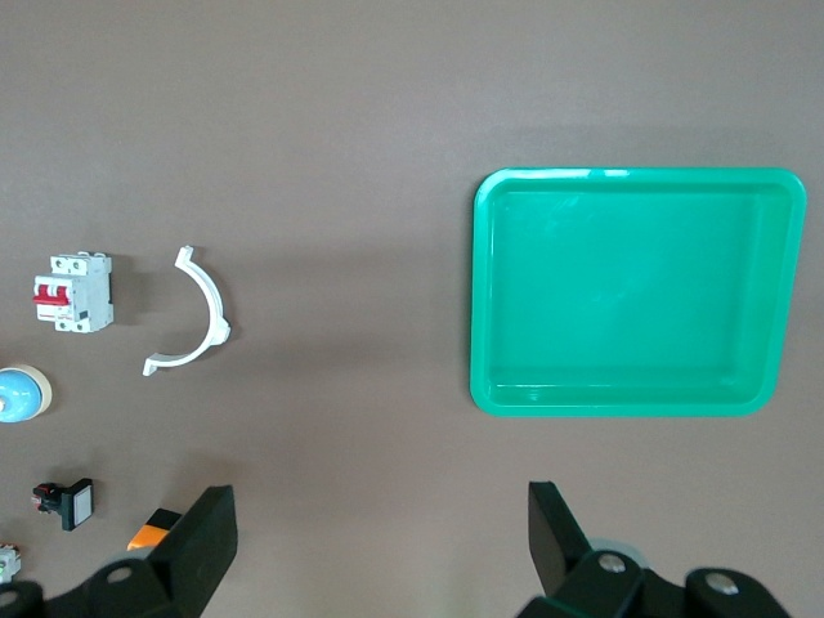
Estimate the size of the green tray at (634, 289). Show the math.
True size: about 33.5 cm
Edges: (473, 292), (791, 292)
Apparent size = 791 - 473 = 318 px
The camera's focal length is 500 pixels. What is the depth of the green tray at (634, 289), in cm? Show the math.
Depth = focal length * true size / apparent size = 500 * 33.5 / 318 = 52.7 cm
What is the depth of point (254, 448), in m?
0.587
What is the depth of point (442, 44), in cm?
48.6
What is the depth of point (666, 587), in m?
0.103
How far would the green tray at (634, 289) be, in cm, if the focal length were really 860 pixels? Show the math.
Depth = focal length * true size / apparent size = 860 * 33.5 / 318 = 90.6 cm
